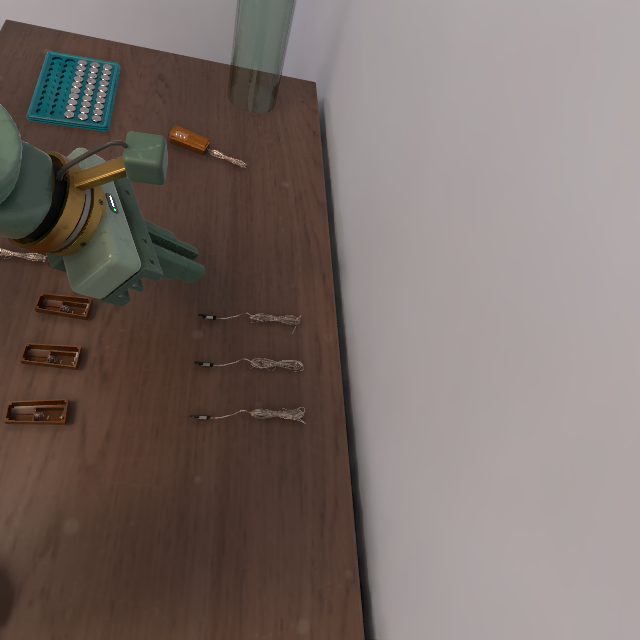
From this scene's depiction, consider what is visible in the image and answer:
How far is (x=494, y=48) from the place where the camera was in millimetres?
316

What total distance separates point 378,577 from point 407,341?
0.690 ft

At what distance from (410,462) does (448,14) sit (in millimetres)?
354

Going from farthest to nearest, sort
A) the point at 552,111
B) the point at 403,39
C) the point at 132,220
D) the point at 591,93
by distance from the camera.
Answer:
1. the point at 403,39
2. the point at 132,220
3. the point at 552,111
4. the point at 591,93

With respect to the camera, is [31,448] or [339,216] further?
[339,216]

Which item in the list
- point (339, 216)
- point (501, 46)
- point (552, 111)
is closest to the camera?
point (552, 111)

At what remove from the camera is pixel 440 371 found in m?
0.35

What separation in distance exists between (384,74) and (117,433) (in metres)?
0.45

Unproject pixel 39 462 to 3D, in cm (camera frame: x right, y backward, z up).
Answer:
(-23.6, -41.2, -12.0)

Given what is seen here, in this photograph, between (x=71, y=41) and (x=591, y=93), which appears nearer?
(x=591, y=93)

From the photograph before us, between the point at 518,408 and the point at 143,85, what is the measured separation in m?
0.67

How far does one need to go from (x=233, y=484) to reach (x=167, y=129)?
0.47 metres

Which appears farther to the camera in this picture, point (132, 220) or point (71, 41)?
point (71, 41)

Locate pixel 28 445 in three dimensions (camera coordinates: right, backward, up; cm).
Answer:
(-24.8, -41.7, -10.7)

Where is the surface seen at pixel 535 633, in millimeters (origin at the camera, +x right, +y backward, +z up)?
(105, -239, -153)

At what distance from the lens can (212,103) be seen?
0.70m

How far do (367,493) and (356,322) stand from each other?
0.593ft

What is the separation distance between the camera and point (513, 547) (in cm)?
26.0

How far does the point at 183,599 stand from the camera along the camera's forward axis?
38.8cm

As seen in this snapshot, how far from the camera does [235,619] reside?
39.0 cm

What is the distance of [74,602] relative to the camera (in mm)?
370

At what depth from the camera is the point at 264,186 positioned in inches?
25.32

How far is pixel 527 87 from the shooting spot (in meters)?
0.28
